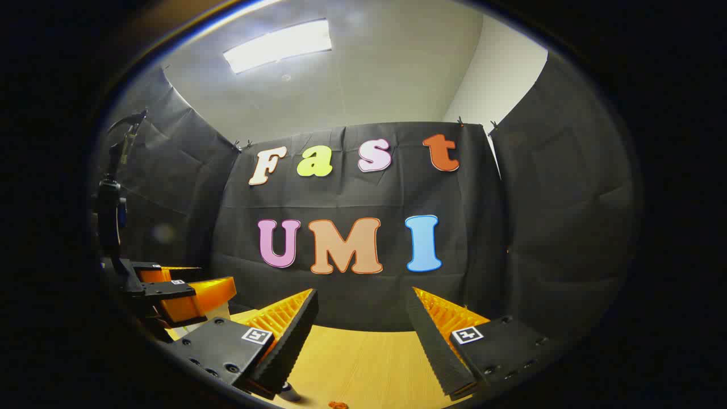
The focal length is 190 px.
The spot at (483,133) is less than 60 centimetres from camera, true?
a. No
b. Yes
a
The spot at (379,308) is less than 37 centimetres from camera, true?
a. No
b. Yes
a
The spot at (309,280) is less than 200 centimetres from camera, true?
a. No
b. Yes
b
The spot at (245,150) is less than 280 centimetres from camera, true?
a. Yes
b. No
a
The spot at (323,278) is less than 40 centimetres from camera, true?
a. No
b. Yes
a
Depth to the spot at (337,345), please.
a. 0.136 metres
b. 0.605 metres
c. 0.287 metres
b
